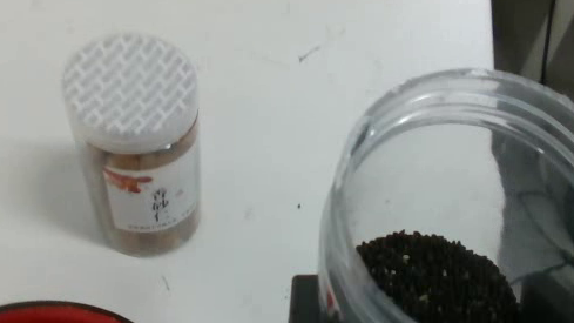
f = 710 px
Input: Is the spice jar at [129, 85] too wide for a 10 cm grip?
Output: no
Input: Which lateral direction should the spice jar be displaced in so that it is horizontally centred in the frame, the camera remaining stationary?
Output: right
